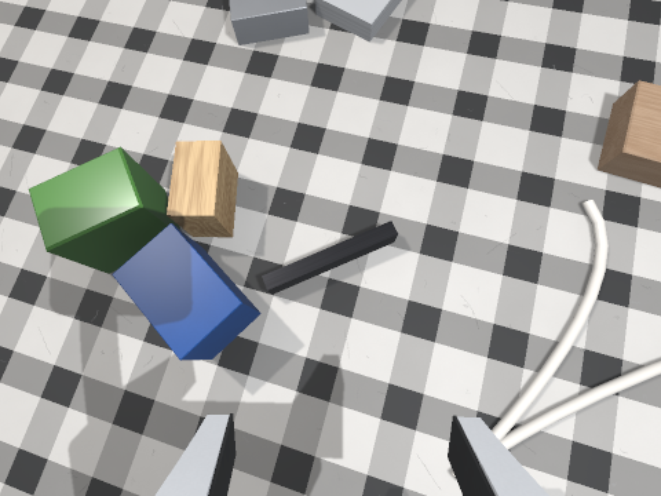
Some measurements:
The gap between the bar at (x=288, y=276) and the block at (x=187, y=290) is 0.5 in.
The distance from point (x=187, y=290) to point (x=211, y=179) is 2.6 in.
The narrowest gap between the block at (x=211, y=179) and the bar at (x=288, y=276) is 1.5 in.
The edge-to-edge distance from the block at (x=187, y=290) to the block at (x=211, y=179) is 0.3 in.
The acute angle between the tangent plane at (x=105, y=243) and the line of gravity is 0 deg.
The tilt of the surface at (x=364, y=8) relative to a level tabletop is 0 deg.
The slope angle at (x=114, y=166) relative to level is 1 deg.
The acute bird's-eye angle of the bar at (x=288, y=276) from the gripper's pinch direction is 23 deg.
